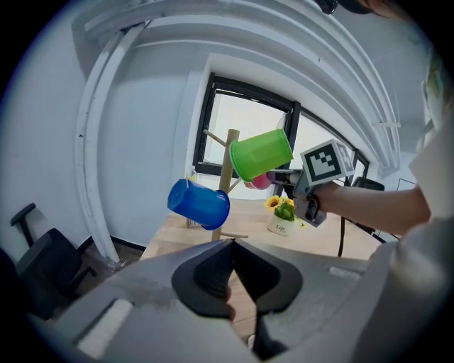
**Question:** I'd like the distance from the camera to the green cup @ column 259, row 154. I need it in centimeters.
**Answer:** Depth: 13.6 cm.

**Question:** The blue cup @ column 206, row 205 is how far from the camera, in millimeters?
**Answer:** The camera is 141 mm from the blue cup @ column 206, row 205.

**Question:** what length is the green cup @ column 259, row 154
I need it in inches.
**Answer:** 3.1 in.

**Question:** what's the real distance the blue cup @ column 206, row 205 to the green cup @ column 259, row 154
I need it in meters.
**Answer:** Estimated: 0.099 m.

